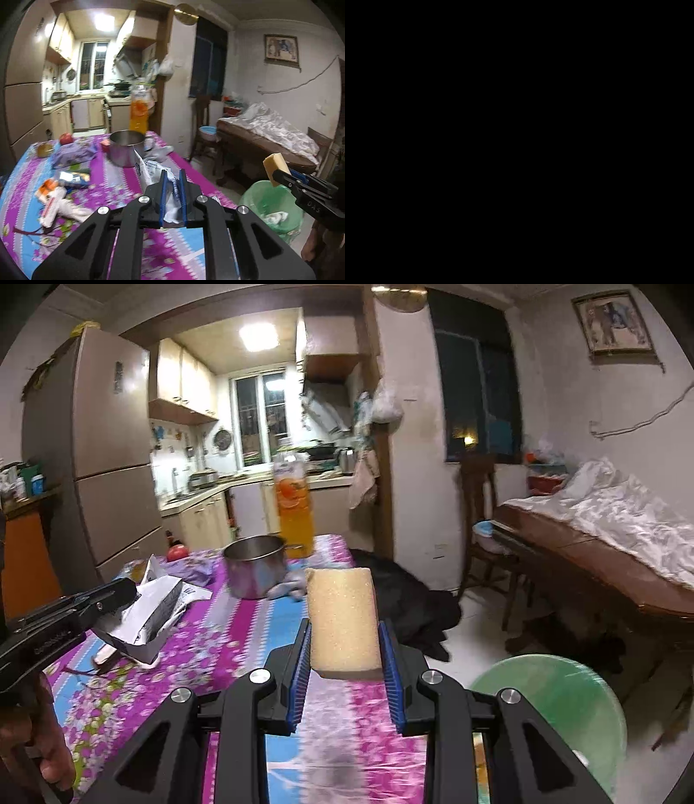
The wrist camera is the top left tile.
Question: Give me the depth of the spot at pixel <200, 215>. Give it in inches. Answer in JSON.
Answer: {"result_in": 2.6}

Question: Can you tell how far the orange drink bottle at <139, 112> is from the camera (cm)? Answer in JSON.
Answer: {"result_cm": 54.6}

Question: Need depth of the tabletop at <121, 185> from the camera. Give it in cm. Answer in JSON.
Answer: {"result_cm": 34.0}

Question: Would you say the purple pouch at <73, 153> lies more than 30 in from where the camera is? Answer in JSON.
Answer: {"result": false}

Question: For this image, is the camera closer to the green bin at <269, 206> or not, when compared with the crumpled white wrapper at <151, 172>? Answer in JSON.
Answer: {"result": false}

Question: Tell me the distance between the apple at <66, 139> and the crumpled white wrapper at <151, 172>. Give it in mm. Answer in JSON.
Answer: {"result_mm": 526}

